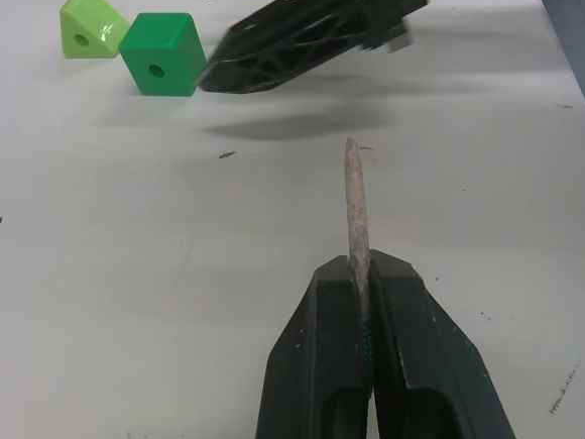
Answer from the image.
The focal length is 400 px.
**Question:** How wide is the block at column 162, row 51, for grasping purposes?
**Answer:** 3.9 cm

